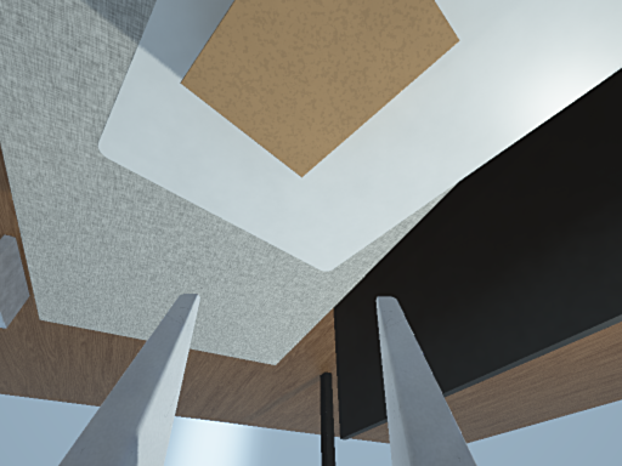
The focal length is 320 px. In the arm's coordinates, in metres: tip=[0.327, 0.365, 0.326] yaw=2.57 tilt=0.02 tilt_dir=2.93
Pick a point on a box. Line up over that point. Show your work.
Box: at (314, 68)
Spot straight below the gripper: (302, 62)
Gap right in the image ≈ 0.010 m
Gap up in the image ≈ -0.004 m
Image right, in the arm's axes = (cos(yaw), sin(yaw)) = (cos(2.57), sin(2.57)) = (-0.841, 0.541)
Image up, in the arm's axes = (-sin(yaw), cos(yaw)) = (-0.541, -0.841)
Move = gap right × image right + gap up × image up = 0.010 × (-0.841, 0.541) + (-0.004) × (-0.541, -0.841) = (-0.006, 0.009) m
Target = tip + move = (0.327, 0.365) + (-0.006, 0.009) = (0.321, 0.374) m
Length of the move = √((-0.006)² + 0.009²) = 0.011 m
Lined up before the move (within 0.02 m)? 0.011 < 0.02, so yes
